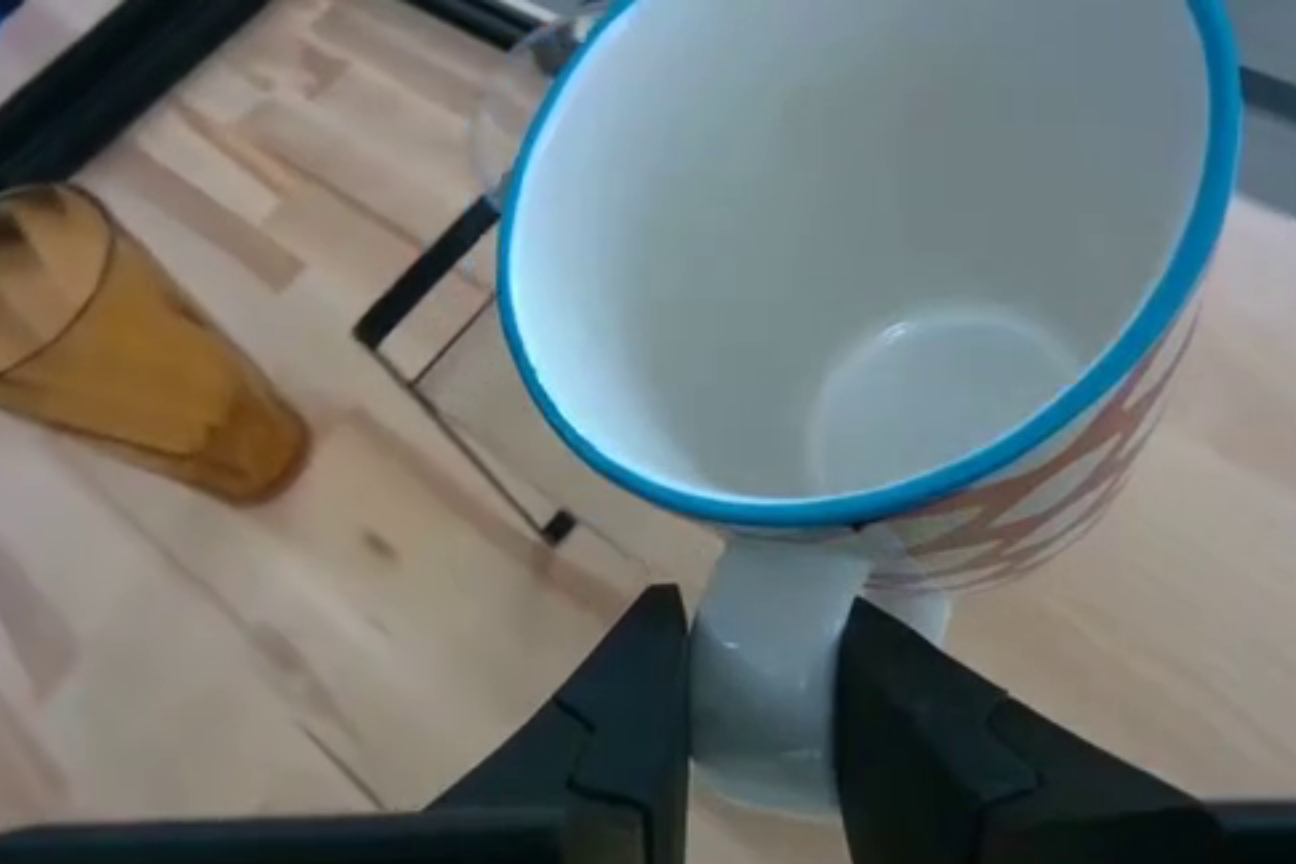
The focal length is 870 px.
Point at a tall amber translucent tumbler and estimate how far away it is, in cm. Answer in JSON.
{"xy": [4, 294], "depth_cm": 35.1}
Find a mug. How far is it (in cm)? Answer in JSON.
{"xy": [868, 204], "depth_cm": 13.2}
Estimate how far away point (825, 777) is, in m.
0.093
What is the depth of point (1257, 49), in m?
1.526
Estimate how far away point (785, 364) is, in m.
0.139
